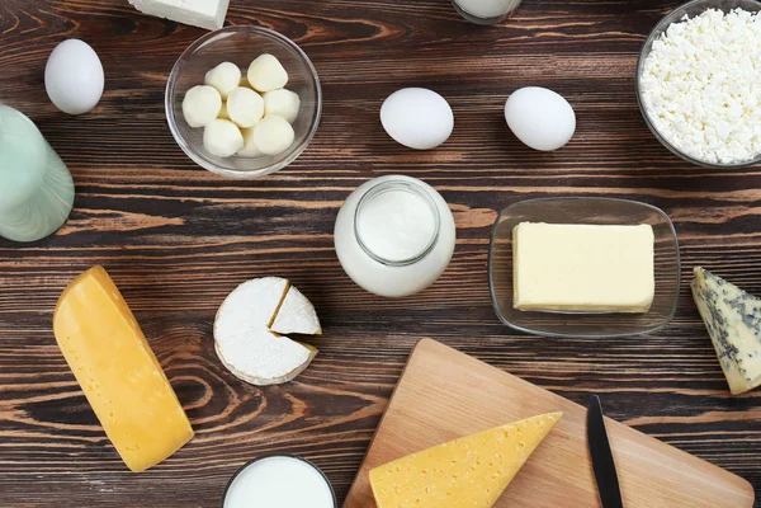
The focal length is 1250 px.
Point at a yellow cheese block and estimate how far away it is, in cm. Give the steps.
Location: (119, 371)
Opposite edges: (74, 280), (160, 460)
Apparent size = √((160 − 74)² + (460 − 280)²) = 199 px
Real size ≈ 15.5 cm
Depth = focal length × real size ÷ apparent size = 1250 × 15.5 ÷ 199 = 97.4 cm
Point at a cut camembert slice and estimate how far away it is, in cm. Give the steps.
Location: (264, 330)
Opposite edges: (259, 385), (272, 277)
Apparent size = √((272 − 259)² + (385 − 277)²) = 109 px
Real size ≈ 8.6 cm
Depth = focal length × real size ÷ apparent size = 1250 × 8.6 ÷ 109 = 98.6 cm
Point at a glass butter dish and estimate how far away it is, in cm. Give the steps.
Location: (590, 217)
Opposite edges: (488, 263), (679, 271)
Apparent size = √((679 − 488)² + (271 − 263)²) = 191 px
Real size ≈ 15.1 cm
Depth = focal length × real size ÷ apparent size = 1250 × 15.1 ÷ 191 = 98.8 cm
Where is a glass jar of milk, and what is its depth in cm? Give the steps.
Location: (395, 235)
Opposite edges: (369, 291), (419, 180)
Apparent size = √((419 − 369)² + (291 − 180)²) = 122 px
Real size ≈ 8.7 cm
Depth = focal length × real size ÷ apparent size = 1250 × 8.7 ÷ 122 = 89.1 cm
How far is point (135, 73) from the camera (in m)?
1.02
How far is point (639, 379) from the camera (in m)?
1.01
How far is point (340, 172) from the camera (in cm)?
102.1
